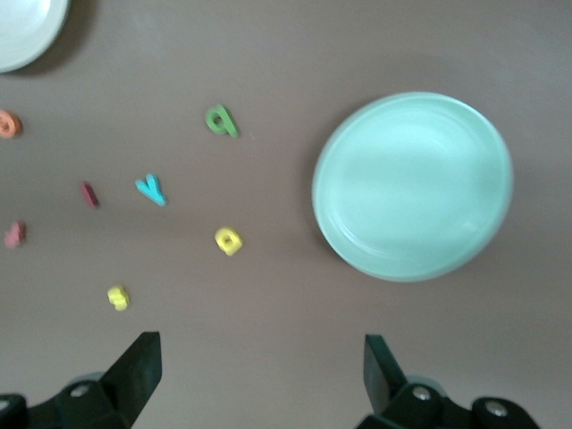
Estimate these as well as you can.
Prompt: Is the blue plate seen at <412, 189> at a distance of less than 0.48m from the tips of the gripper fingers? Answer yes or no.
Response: Yes

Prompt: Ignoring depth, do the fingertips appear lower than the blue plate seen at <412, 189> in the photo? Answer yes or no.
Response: Yes

